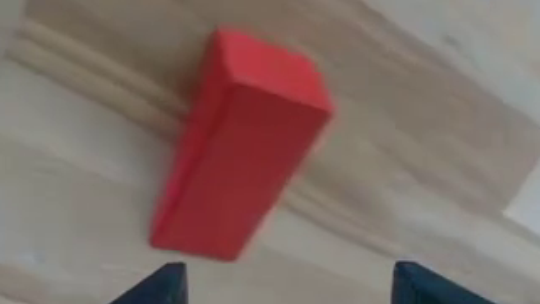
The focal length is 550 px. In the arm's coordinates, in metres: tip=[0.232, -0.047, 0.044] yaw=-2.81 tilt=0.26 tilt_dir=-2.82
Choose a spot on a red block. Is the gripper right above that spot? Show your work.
Red block: pixel (236, 140)
Going straight down, the gripper lands at: (237, 198)
Gap right in the picture ~ -0.002 m
Gap up in the picture ~ 0.019 m
Picture right, in the arm's axes = (cos(yaw), sin(yaw)) = (cos(-2.81), sin(-2.81)) = (-0.946, -0.326)
Picture up, in the arm's axes = (-sin(yaw), cos(yaw)) = (0.326, -0.946)
Move = gap right * picture right + gap up * picture up = -0.002 * (-0.946, -0.326) + 0.019 * (0.326, -0.946) = (0.008, -0.017) m
Target = tip + move = (0.232, -0.047) + (0.008, -0.017) = (0.240, -0.064) m
Length of the move = sqrt(0.008**2 + (-0.017)**2) = 0.019 m
Lined up (within 0.02 m)? 0.019 < 0.02, so yes
